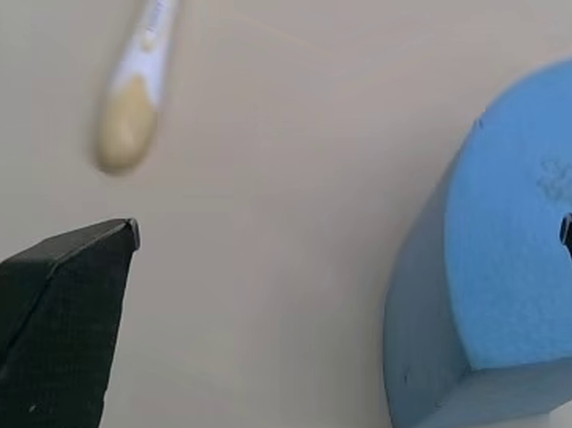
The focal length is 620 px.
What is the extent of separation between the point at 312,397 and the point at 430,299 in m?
0.047

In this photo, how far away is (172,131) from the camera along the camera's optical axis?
216mm

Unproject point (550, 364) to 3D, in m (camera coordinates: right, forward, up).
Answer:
(0.053, 0.122, -0.030)

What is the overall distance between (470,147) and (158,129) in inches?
4.39

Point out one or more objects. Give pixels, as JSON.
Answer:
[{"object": "light blue foam wedge", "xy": [539, 235]}]

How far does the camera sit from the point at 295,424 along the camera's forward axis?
0.160m

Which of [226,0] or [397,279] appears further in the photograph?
[226,0]

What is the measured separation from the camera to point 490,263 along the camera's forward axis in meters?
0.132

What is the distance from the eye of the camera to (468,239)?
135 mm

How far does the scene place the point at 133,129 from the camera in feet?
0.681

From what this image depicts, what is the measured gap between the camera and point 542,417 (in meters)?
0.162

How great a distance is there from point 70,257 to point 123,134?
0.437ft

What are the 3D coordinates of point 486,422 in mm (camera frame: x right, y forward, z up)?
(52, 160, -54)

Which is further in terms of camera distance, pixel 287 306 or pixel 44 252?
pixel 287 306

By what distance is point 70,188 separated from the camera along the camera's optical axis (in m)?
0.199

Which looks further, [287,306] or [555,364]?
[287,306]

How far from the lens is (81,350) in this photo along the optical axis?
0.081m

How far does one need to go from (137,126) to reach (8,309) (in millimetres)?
147
